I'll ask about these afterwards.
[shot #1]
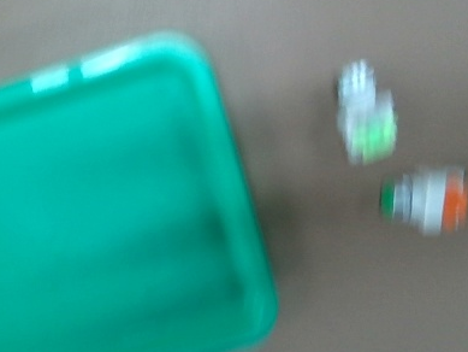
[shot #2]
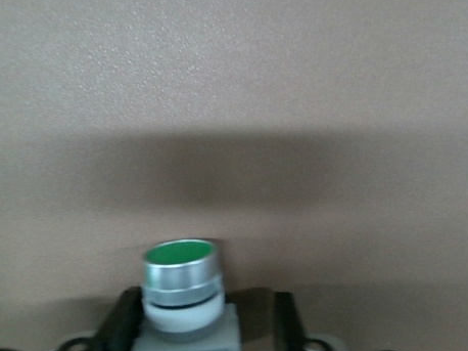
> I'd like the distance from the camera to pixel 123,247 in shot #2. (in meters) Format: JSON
{"answer_m": 0.155}
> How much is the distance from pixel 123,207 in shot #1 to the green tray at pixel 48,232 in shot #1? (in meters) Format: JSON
{"answer_m": 0.067}
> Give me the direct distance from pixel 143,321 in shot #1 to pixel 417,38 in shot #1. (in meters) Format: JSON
{"answer_m": 0.330}
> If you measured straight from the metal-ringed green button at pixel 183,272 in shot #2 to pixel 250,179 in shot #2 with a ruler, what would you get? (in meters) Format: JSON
{"answer_m": 0.044}
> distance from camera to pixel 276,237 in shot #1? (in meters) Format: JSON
{"answer_m": 0.407}
